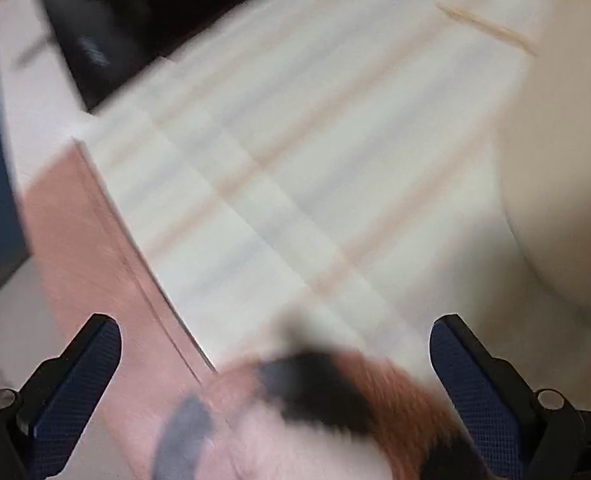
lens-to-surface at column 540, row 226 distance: 0.163 m
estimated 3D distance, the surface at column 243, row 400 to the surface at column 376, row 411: 0.066 m
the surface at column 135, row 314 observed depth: 0.212 m
